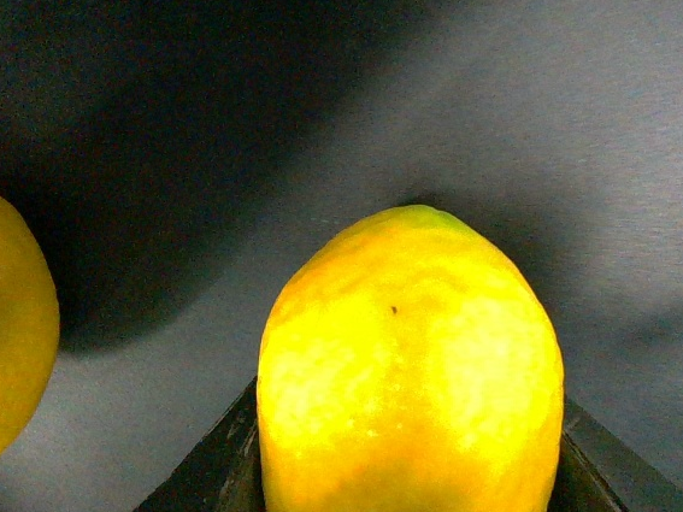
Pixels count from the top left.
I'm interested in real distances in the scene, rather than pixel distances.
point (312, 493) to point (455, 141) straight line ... 7.6 centimetres
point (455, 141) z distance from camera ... 10.4 centimetres
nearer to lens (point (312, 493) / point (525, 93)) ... Point (312, 493)
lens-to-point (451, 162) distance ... 10.6 centimetres
